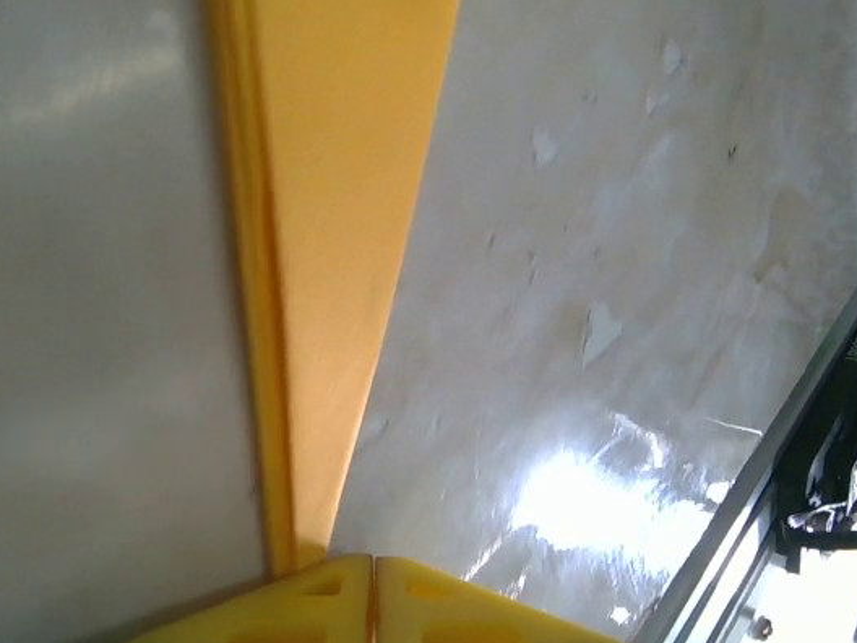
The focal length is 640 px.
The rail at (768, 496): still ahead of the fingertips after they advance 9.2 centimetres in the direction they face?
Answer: yes
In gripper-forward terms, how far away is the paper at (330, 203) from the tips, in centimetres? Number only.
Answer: 0.7
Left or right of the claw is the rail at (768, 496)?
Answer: right
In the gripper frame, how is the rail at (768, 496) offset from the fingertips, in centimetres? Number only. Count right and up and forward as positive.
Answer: [15.6, -8.7, 13.1]
